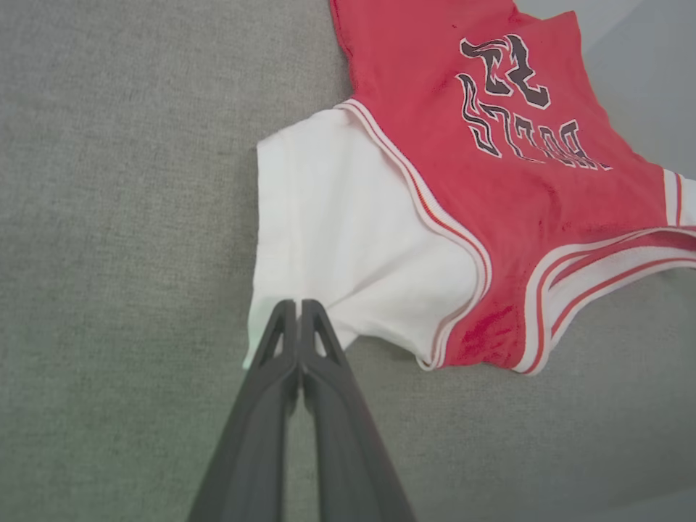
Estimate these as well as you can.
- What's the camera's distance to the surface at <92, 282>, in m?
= 0.131
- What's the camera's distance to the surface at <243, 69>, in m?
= 0.187
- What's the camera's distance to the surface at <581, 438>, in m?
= 0.242
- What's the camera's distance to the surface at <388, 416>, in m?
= 0.183
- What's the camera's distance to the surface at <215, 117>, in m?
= 0.171
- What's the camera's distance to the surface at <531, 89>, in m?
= 0.274
